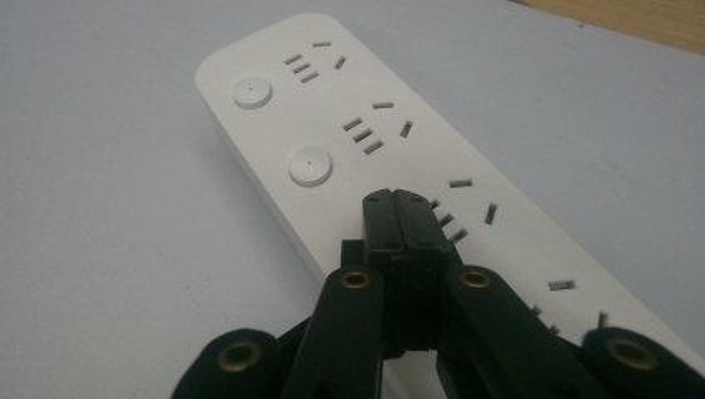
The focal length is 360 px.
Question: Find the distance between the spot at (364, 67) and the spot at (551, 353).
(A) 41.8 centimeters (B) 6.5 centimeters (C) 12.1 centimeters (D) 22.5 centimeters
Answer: C

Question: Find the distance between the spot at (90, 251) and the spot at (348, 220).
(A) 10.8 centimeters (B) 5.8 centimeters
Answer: A

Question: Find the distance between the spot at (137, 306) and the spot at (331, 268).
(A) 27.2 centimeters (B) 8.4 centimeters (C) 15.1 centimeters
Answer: B

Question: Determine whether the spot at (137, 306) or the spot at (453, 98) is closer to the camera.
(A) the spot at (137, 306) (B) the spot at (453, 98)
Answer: A

